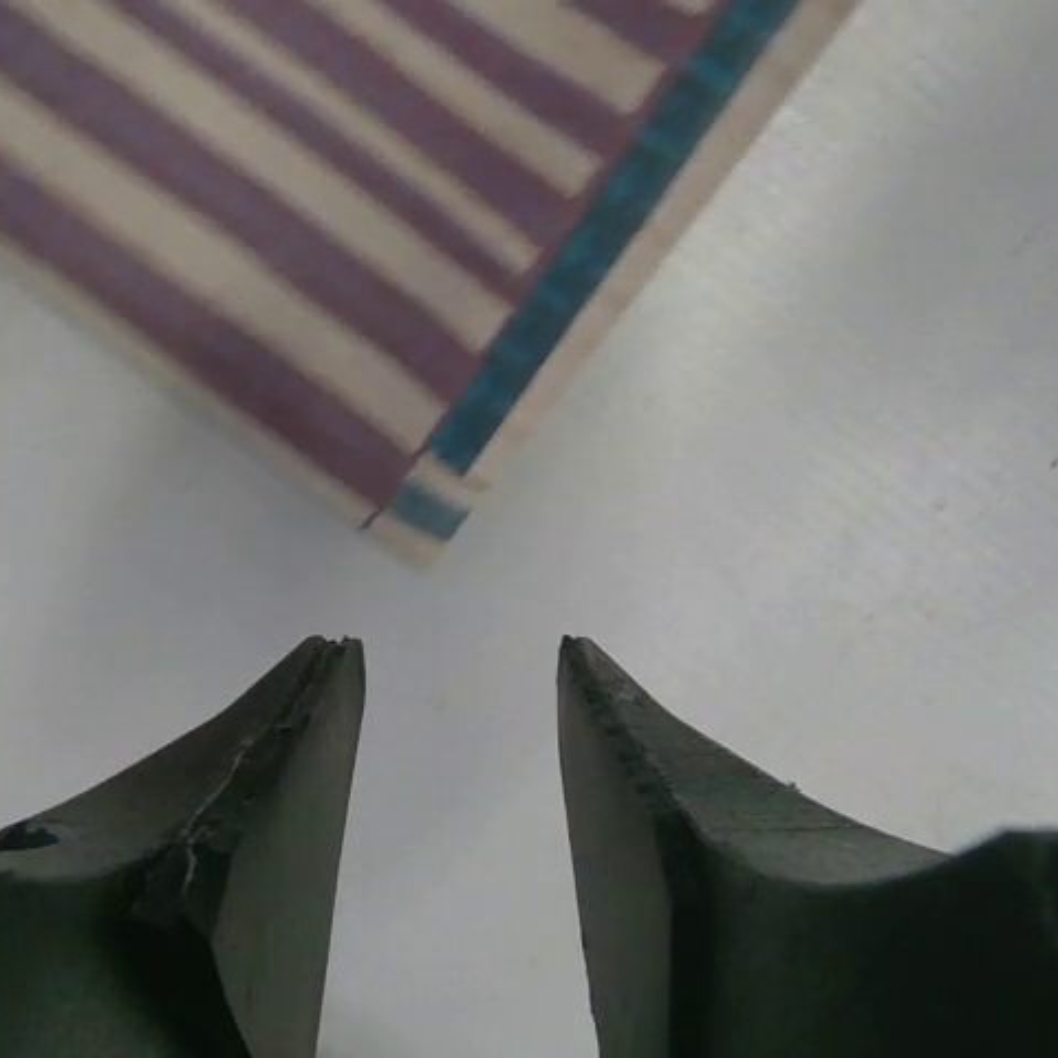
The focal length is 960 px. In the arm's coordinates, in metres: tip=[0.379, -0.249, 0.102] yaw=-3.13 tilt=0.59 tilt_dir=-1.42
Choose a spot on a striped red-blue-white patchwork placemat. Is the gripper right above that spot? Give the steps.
Striped red-blue-white patchwork placemat: at (349, 199)
Going straight down, the gripper lands at: (491, 536)
Error right in the picture ≈ -0.031 m
Error up in the picture ≈ 0.077 m
Picture right, in the arm's axes = (cos(yaw), sin(yaw)) = (cos(-3.13), sin(-3.13)) = (-1.000, -0.012)
Picture up, in the arm's axes = (-sin(yaw), cos(yaw)) = (0.012, -1.000)
Move = error right × picture right + error up × picture up = -0.031 × (-1.000, -0.012) + 0.077 × (0.012, -1.000) = (0.032, -0.077) m
New position = tip + move = (0.379, -0.249) + (0.032, -0.077) = (0.411, -0.326) m
Length of the move = √(0.032² + (-0.077)²) = 0.083 m
Lined up (within 0.02 m)? 0.083 ≥ 0.02, so no
